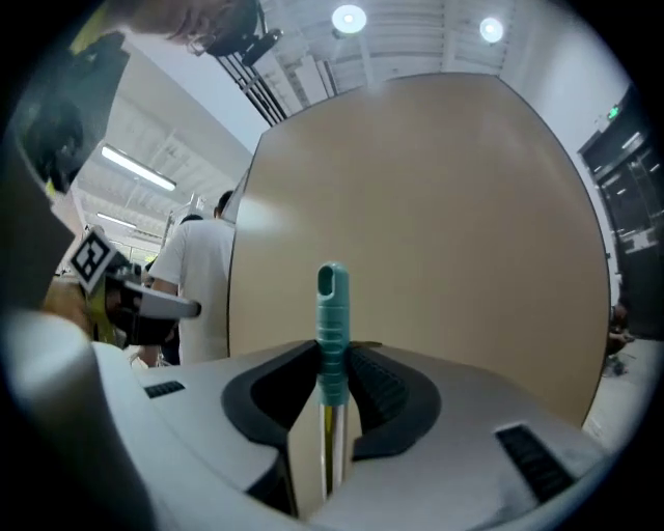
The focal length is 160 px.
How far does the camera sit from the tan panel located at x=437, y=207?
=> Roughly 21.0 cm.
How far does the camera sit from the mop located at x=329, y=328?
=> Roughly 9.8 cm.
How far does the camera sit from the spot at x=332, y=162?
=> Roughly 31.1 cm.
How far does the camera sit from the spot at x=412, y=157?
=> Roughly 23.6 cm.
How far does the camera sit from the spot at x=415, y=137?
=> Roughly 23.8 cm.
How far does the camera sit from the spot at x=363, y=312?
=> Roughly 23.5 cm.
